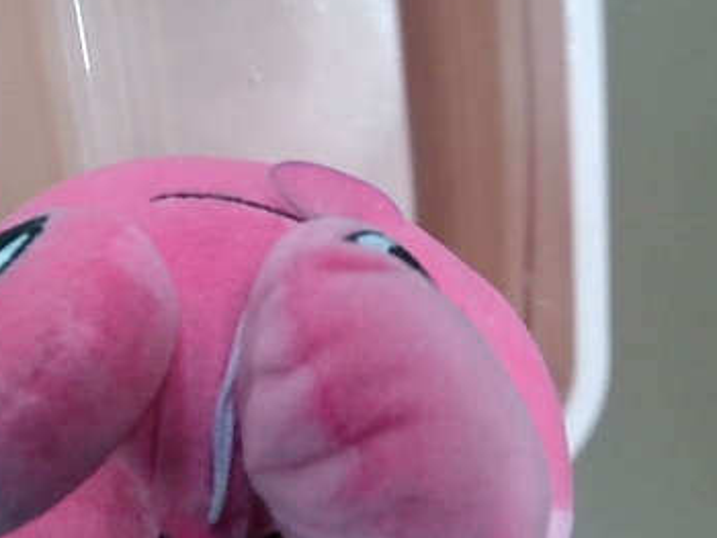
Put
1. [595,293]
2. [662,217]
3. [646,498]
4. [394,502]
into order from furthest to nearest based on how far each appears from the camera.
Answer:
[646,498] → [662,217] → [595,293] → [394,502]

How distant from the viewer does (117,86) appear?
372mm

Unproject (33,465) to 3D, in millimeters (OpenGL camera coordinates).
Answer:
(-43, -26, -103)

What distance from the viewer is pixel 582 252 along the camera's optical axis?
28.4 cm

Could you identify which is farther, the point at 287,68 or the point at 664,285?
the point at 664,285

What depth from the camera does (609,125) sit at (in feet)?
1.323

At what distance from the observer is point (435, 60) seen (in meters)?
0.376

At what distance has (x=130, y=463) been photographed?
0.125 meters

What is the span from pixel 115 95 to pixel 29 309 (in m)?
0.289

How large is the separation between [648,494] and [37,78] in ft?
1.300

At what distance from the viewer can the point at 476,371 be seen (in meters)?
0.113

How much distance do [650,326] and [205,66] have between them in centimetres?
26.8

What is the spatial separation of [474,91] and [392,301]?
0.874 ft

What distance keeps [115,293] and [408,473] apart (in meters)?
0.049

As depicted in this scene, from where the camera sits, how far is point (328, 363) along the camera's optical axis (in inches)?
4.29

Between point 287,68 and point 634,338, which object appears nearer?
point 287,68

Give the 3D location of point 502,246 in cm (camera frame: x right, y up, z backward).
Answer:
(6.1, 1.0, -34.8)

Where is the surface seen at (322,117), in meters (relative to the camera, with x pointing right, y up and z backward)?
(-0.018, 0.074, -0.386)

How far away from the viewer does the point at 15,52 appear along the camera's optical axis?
0.352m

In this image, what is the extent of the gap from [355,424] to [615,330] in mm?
355

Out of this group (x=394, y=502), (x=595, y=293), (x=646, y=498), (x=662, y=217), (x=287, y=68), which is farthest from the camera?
(x=646, y=498)

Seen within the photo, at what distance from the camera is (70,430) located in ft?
0.349

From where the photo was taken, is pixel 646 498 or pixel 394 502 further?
pixel 646 498
